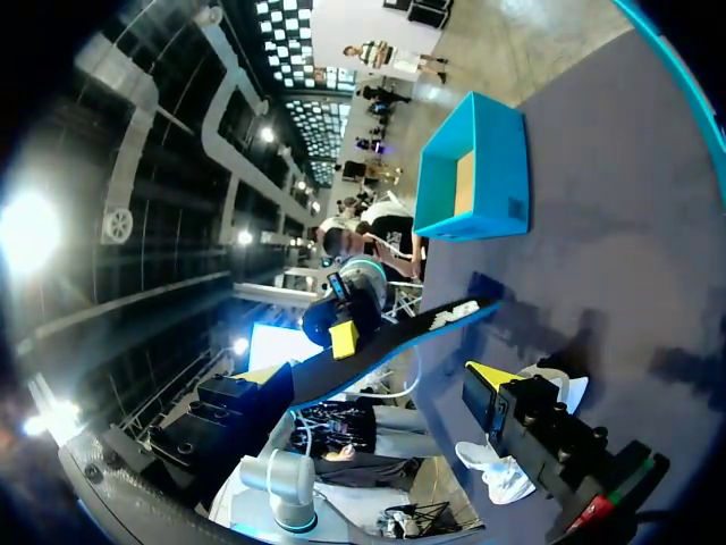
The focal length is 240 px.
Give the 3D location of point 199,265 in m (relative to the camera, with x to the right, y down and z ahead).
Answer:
(-4.570, -0.358, 4.807)

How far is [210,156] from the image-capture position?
4.160 meters

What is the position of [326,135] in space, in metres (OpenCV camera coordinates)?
(-1.768, -4.791, 6.815)

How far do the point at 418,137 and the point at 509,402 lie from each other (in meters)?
4.722

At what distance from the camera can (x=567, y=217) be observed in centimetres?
30.1

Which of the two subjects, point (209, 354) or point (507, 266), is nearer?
point (507, 266)

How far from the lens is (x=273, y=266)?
23.773 feet

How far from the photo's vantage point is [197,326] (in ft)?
16.062

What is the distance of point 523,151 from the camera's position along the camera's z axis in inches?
15.33

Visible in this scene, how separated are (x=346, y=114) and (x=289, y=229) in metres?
4.251

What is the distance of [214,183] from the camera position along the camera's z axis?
4.720 m

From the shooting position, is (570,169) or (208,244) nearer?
(570,169)

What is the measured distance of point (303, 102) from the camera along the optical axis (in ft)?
19.115

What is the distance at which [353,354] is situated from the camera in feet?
0.706

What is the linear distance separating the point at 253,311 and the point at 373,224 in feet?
21.504

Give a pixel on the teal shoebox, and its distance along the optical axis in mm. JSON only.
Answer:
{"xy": [477, 170], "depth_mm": 373}

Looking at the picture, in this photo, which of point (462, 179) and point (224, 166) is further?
point (224, 166)

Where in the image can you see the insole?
(430, 327)

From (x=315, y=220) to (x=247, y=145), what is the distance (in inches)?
132.59
